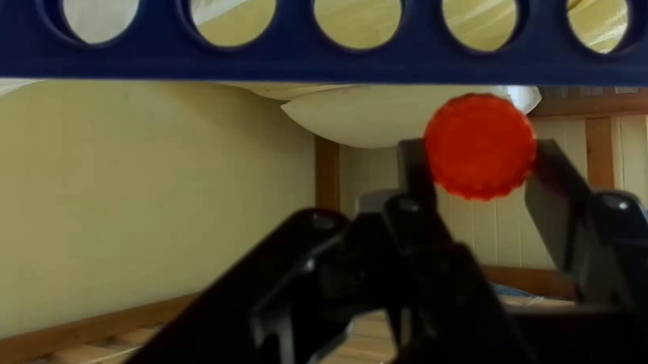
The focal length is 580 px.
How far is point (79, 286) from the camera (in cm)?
140.3
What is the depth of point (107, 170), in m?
1.51
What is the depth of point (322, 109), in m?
1.68
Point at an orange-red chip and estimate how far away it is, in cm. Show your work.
Position in the image: (478, 137)
Opposite edges: (467, 94), (493, 197)
Apparent span = sqrt((493 - 467)^2 + (197 - 94)^2) = 106 px
Real span: about 2.9 cm
Distance from the camera = focal length * real span / apparent span = 580 * 2.9 / 106 = 15.9 cm
